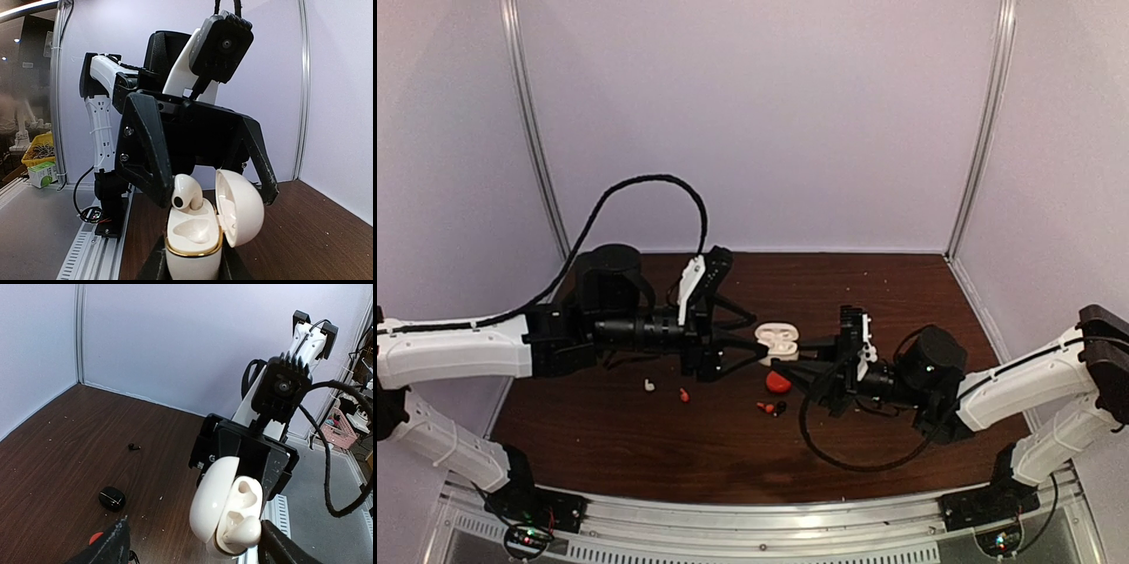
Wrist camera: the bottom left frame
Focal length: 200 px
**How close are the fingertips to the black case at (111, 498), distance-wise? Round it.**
Close to 13 inches.

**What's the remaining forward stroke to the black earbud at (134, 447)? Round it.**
Still 15 inches.

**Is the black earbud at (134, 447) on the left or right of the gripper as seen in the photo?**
Left.

